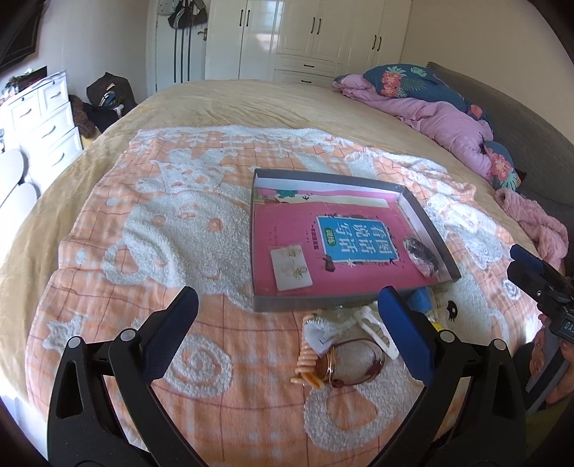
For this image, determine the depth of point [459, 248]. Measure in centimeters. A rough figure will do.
About 33 centimeters.

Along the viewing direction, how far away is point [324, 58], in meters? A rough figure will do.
About 1.98 meters.

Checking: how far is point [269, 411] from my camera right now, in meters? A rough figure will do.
About 0.15 meters.

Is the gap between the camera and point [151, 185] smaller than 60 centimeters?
Yes.

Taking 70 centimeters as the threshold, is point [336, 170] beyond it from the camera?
No.

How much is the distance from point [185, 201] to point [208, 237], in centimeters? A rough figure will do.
About 9 centimeters.

